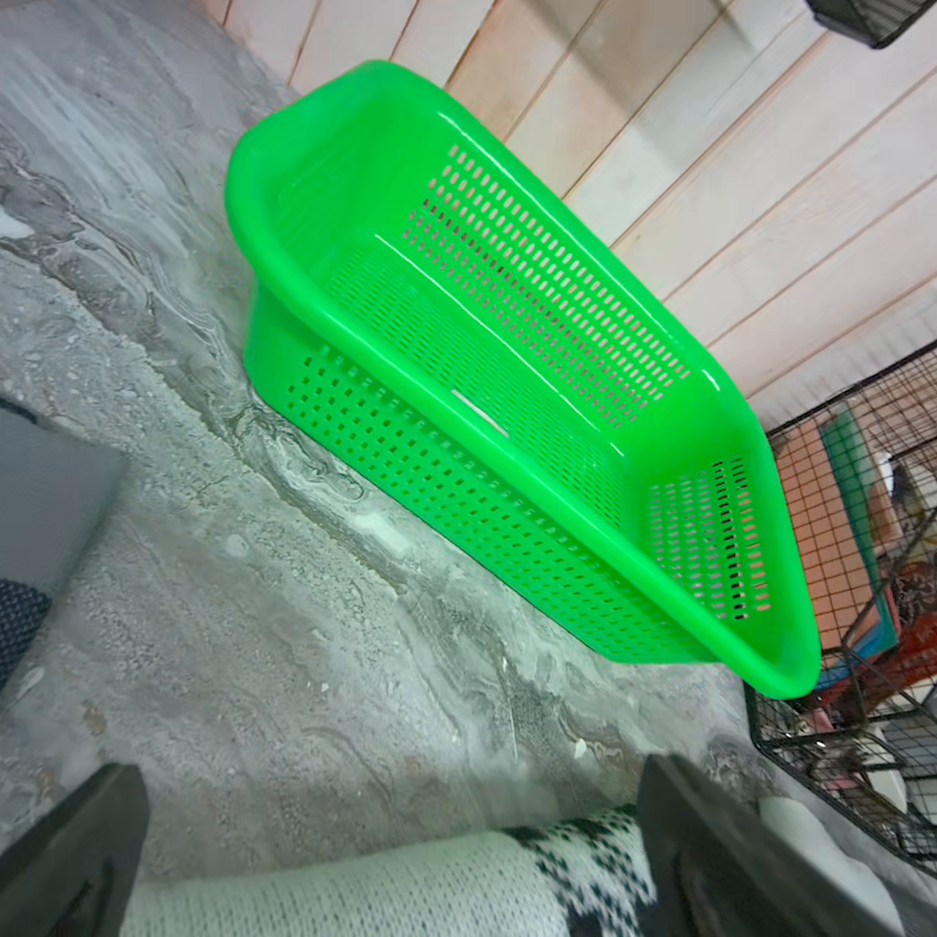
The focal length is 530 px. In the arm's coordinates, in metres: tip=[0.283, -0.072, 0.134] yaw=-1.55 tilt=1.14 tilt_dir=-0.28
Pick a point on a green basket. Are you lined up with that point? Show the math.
Green basket: at (460, 346)
Where the gripper would land if lowered vertically: (201, 813)
Offset right in the image ≈ 0.136 m
Offset up in the image ≈ 0.286 m
Image right, in the arm's axes = (cos(yaw), sin(yaw)) = (cos(-1.55), sin(-1.55)) = (0.021, -1.000)
Image up, in the arm's axes = (-sin(yaw), cos(yaw)) = (1.000, 0.021)
Move = offset right * image right + offset up * image up = 0.136 * (0.021, -1.000) + 0.286 * (1.000, 0.021) = (0.289, -0.130) m
Target = tip + move = (0.283, -0.072) + (0.289, -0.130) = (0.572, -0.202) m
Length of the move = sqrt(0.289^2 + (-0.130)^2) = 0.317 m
Lined up (within 0.02 m)? 0.317 >= 0.02, so no
